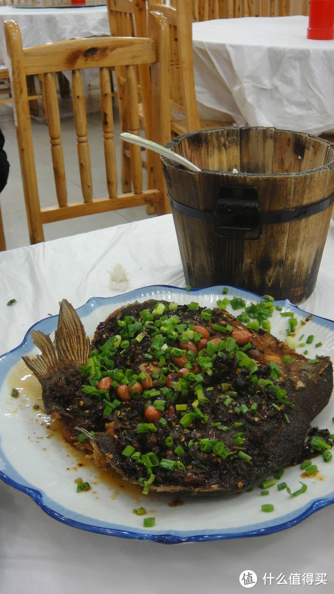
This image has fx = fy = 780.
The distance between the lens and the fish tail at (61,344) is 96 cm.
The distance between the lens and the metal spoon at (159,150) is 114 cm.
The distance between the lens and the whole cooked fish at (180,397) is 92 cm.
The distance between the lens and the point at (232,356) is 94 cm.
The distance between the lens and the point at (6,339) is 116 cm.
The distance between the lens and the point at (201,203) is 114 cm.
